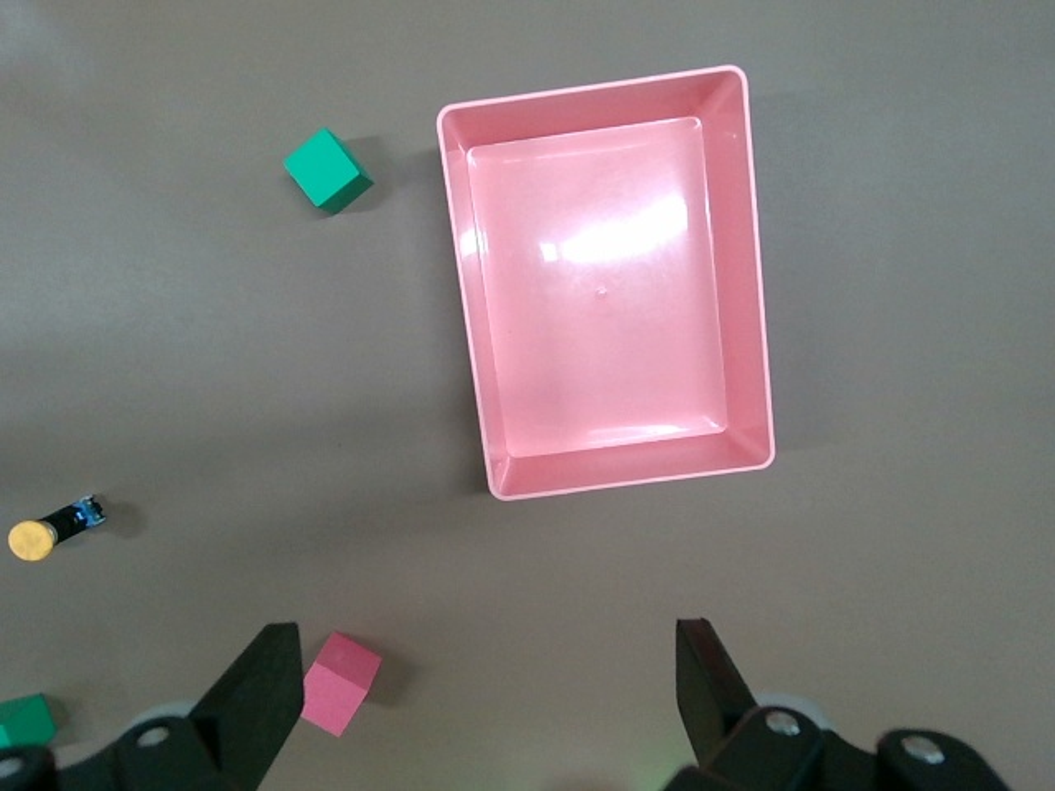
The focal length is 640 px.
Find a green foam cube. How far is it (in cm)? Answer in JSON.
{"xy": [323, 168], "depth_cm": 54.8}
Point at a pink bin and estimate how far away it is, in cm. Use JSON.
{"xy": [602, 198], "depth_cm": 59.5}
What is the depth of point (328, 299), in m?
0.616
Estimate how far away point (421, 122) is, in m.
0.588
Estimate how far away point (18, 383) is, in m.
0.634
